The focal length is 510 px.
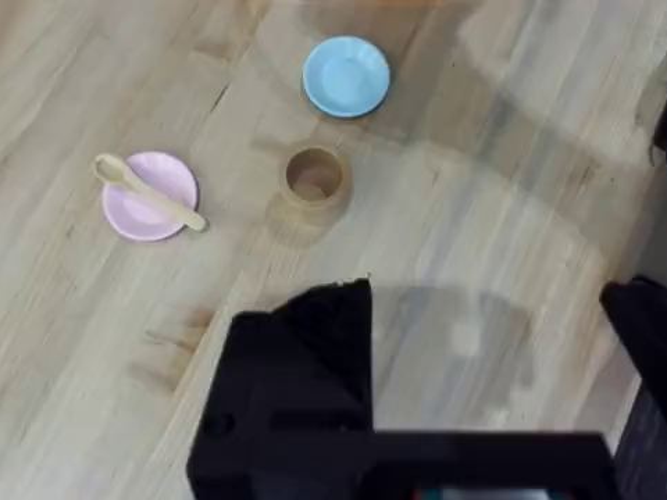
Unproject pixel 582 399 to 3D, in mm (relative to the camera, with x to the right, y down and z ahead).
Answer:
(215, 129, 419)

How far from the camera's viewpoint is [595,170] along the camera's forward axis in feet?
1.487

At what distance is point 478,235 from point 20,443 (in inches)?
16.45

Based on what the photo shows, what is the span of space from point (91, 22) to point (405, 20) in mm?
293

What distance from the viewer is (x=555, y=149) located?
1.501 feet

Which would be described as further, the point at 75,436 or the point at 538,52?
the point at 538,52

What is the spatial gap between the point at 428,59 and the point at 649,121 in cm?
21.8

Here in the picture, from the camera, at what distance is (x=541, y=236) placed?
17.50 inches

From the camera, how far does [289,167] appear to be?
16.01 inches

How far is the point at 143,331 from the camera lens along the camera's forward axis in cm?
43.9

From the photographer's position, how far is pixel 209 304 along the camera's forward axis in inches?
17.37

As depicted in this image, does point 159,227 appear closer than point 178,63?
Yes

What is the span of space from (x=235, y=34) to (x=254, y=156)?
122 millimetres

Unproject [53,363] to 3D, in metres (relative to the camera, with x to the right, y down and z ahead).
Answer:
(-0.230, 0.094, 0.437)

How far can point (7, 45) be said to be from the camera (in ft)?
1.603

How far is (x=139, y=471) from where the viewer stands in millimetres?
419

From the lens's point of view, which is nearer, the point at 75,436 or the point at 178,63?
the point at 75,436

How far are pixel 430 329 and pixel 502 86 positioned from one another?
0.239 metres

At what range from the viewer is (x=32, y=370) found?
43.6cm

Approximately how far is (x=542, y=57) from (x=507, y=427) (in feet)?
1.125

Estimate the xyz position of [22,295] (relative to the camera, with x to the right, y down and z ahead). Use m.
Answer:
(-0.260, 0.038, 0.447)
